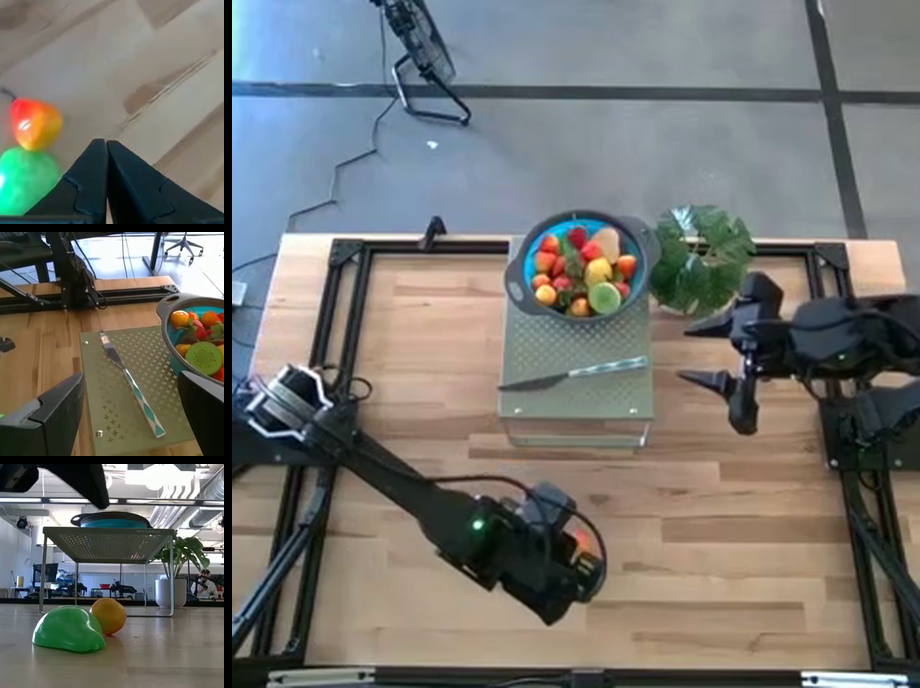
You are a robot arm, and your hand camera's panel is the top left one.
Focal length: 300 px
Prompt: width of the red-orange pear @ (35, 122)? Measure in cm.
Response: 3.2 centimeters wide.

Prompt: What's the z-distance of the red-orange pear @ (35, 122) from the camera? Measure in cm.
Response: It's about 18.2 centimeters away.

